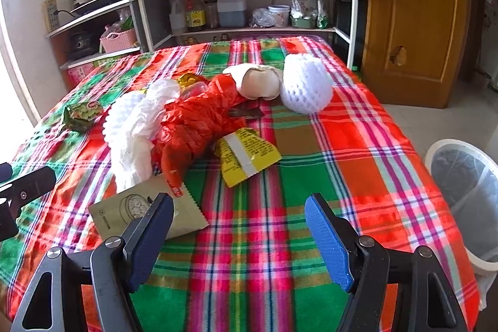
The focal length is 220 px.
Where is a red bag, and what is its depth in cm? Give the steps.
Location: (196, 121)
Endpoints: (170, 102), (211, 142)
Size in pixels = √((211 - 170)² + (142 - 102)²) = 57 px
Actual size ≈ 4.9 cm
Depth = focal length · actual size / size in pixels = 220 · 4.9 / 57 = 18.9 cm
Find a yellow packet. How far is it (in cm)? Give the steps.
Location: (244, 154)
Endpoints: (220, 166), (266, 140)
Size in pixels = √((266 - 220)² + (166 - 140)²) = 53 px
Actual size ≈ 4.6 cm
Depth = focal length · actual size / size in pixels = 220 · 4.6 / 53 = 19.1 cm
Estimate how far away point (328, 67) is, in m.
0.347
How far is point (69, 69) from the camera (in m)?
1.118
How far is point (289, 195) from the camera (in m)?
0.168
